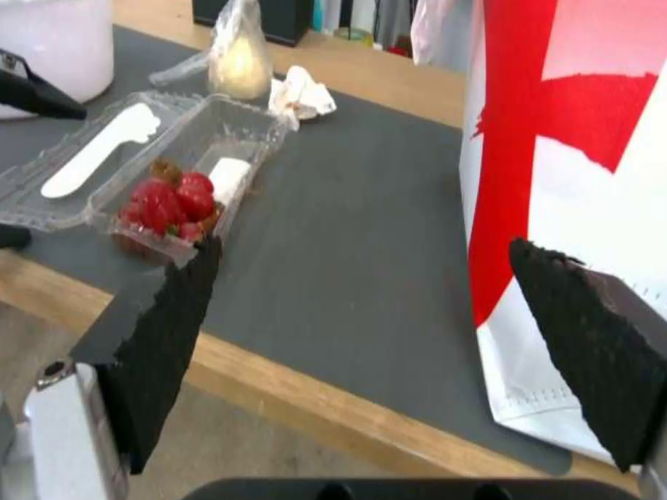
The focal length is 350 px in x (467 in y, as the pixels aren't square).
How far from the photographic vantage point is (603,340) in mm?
84

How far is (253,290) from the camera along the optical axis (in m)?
0.269

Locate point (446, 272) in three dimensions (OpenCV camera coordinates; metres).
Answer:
(0.101, 0.015, 0.314)

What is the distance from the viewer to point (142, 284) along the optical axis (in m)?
0.089

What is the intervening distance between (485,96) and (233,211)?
19.0 centimetres

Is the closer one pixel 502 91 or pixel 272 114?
pixel 502 91

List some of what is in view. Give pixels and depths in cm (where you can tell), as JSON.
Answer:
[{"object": "takeout bag", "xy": [591, 190], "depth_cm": 16.1}, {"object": "clamshell box", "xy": [146, 169]}]

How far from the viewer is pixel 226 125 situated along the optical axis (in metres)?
0.410

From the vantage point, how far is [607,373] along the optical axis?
8.3cm

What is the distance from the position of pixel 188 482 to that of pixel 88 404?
3.374 feet

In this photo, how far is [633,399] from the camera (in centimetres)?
7.6

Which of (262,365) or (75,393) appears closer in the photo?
(75,393)

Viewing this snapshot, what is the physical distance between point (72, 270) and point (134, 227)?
2.13 inches

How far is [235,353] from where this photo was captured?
9.19 inches

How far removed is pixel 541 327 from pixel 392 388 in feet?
0.458

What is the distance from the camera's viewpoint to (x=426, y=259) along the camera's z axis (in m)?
0.324

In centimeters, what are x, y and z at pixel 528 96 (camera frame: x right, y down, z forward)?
(10.4, -6.1, 18.3)

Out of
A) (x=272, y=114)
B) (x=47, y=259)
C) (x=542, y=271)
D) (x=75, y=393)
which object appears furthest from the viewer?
(x=272, y=114)
